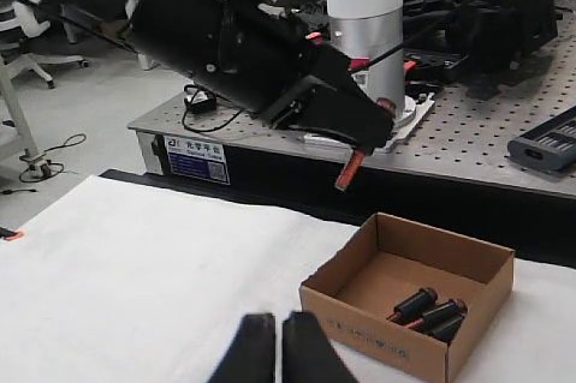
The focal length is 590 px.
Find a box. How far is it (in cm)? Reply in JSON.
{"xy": [366, 331], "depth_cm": 51.4}
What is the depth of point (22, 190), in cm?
259.8
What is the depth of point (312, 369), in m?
0.10
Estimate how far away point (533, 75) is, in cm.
86.7
